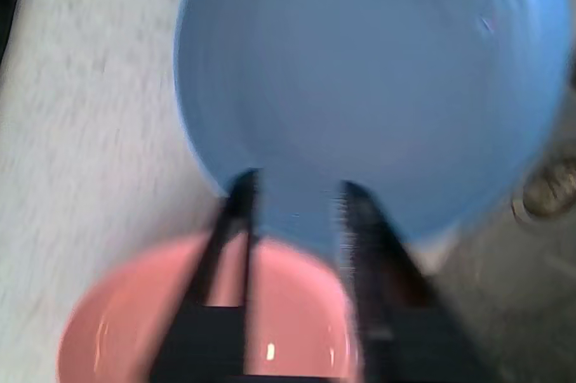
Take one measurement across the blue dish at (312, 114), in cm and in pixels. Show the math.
Real size ≈ 21.8 cm
Endpoints: (181, 114), (555, 114)
Size in the image = 555 - 181 = 374 px
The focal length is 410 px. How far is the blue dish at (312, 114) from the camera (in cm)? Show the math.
Distance from the camera = focal length * real size / size in the image = 410 * 21.8 / 374 = 23.9 cm
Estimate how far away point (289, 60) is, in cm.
23.3
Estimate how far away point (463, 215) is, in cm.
26.5
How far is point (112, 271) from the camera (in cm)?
26.8
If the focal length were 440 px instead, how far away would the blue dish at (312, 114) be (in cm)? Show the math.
Distance from the camera = focal length * real size / size in the image = 440 * 21.8 / 374 = 25.6 cm
